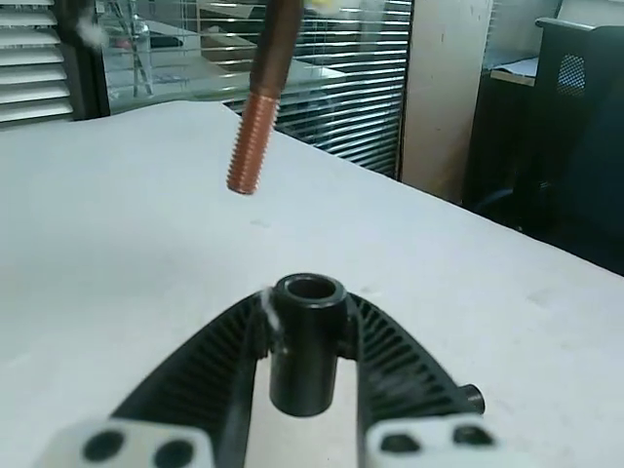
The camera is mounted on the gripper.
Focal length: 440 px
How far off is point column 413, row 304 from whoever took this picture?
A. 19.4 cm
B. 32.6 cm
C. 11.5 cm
B. 32.6 cm

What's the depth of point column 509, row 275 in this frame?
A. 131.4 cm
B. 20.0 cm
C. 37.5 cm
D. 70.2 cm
C. 37.5 cm

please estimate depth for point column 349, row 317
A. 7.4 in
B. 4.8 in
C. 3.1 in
B. 4.8 in

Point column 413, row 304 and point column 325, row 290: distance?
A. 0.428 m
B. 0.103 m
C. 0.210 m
C. 0.210 m

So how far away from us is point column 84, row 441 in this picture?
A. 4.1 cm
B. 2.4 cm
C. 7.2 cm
C. 7.2 cm

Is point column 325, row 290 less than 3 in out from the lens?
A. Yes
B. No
B. No

